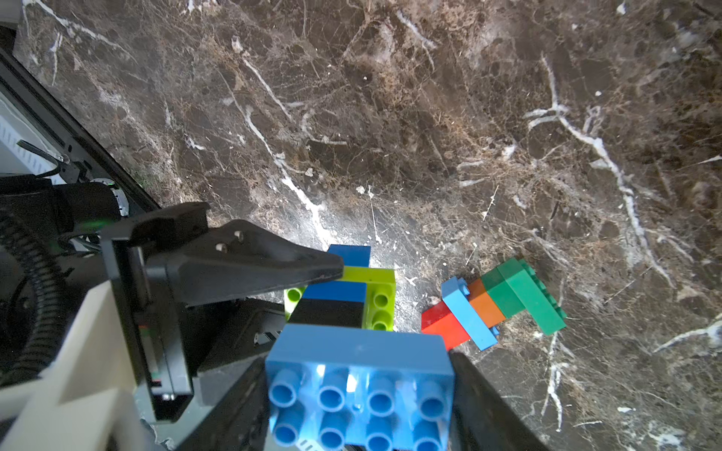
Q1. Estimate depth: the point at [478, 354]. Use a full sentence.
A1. The camera is separated from the point at [478, 354] by 293 millimetres.

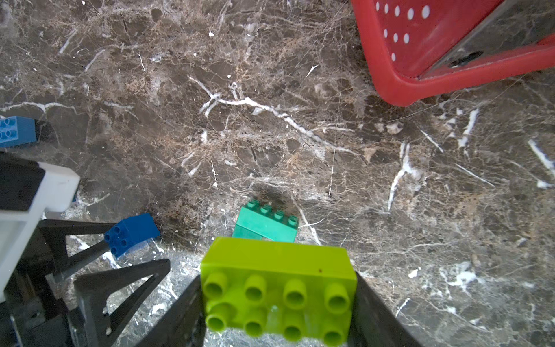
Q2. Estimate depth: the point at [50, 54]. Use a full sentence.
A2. The camera is separated from the point at [50, 54] by 290 millimetres.

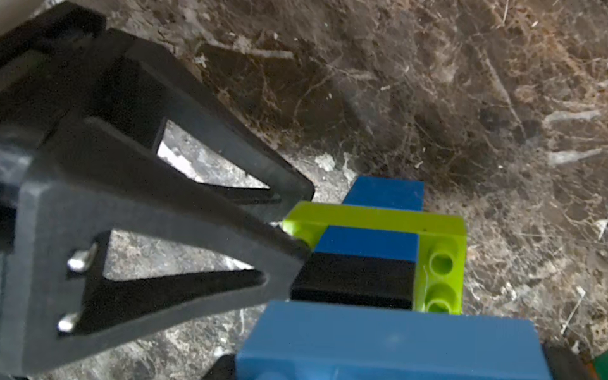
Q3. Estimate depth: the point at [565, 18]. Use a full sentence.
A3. The camera is separated from the point at [565, 18] by 154 millimetres.

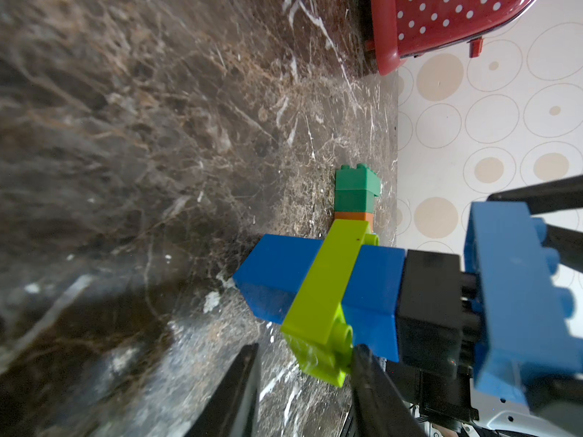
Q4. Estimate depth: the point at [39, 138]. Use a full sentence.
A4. The camera is separated from the point at [39, 138] by 65 millimetres.

